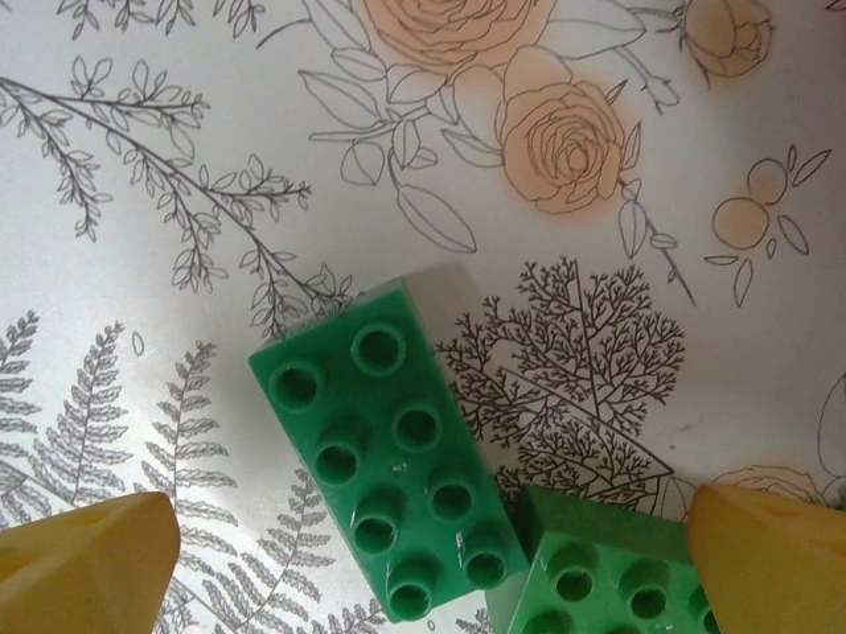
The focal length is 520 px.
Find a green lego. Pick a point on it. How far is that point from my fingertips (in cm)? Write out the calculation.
Where the fingertips would meet: at (433, 513), depth ≈ 9.3 cm
Green lego: at (357, 390), depth ≈ 9.5 cm
Forward = object depth - fingertip depth = 9.5 - 9.3 = 0.2 cm
Right of the fingertips ≈ -1.4 cm
Down from the fingertips ≈ -2.2 cm
Distance = √(forward² + right² + down²) = √(0.2² + (-1.4)² + (-2.2)²) = 2.6 cm
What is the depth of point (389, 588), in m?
0.101
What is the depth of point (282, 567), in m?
0.124
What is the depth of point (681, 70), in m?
0.106
